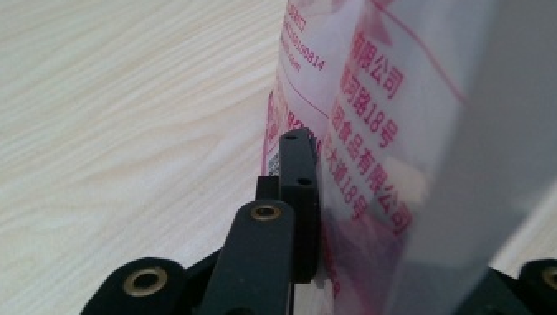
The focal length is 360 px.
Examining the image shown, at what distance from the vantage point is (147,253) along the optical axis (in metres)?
0.15

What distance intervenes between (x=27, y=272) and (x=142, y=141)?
0.07 meters

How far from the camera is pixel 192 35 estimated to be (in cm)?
23.7

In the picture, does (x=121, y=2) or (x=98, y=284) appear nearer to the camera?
(x=98, y=284)

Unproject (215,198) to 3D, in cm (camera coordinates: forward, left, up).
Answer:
(16.3, 2.8, -1.9)

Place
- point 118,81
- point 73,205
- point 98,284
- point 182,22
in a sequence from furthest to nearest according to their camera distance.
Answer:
point 182,22, point 118,81, point 73,205, point 98,284

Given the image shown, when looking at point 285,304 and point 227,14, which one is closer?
point 285,304

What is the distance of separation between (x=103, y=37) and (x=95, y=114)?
0.07 meters

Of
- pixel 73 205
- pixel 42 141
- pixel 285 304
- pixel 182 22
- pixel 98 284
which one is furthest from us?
pixel 182 22

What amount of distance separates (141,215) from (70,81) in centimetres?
10.9

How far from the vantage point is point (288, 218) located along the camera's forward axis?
0.07 meters

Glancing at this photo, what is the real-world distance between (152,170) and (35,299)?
68 millimetres

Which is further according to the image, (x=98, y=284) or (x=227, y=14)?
(x=227, y=14)

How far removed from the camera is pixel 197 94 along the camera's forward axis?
0.668ft

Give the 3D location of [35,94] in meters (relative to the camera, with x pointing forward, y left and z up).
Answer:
(0.210, 0.138, 0.036)

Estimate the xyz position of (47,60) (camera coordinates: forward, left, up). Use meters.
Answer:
(0.229, 0.144, 0.061)

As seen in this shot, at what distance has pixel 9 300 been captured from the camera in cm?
14.1

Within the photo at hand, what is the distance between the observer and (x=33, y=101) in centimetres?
20.7

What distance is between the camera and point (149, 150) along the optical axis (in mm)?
181

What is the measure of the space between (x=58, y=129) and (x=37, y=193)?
0.129ft

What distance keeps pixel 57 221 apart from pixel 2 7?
0.20 m

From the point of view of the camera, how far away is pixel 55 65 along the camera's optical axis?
22.5cm

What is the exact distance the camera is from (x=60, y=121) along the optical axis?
0.646ft
